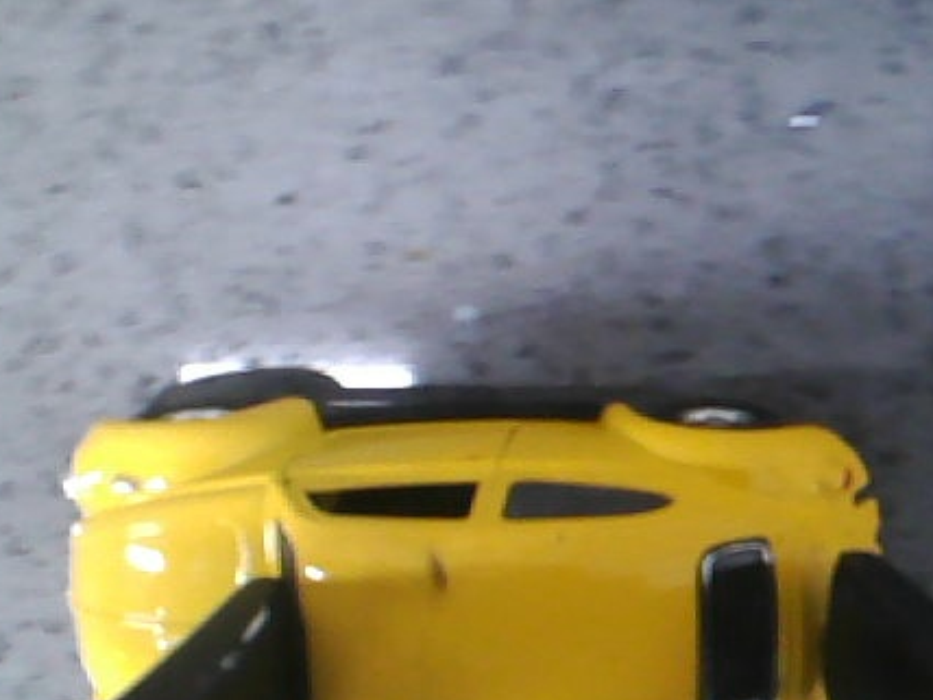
Q: Determine the lateral and vertical displacement of the end effector required to align it with the yellow beetle at x=563, y=596 in the gripper's own frame.
A: 2 millimetres to the left, 10 millimetres up.
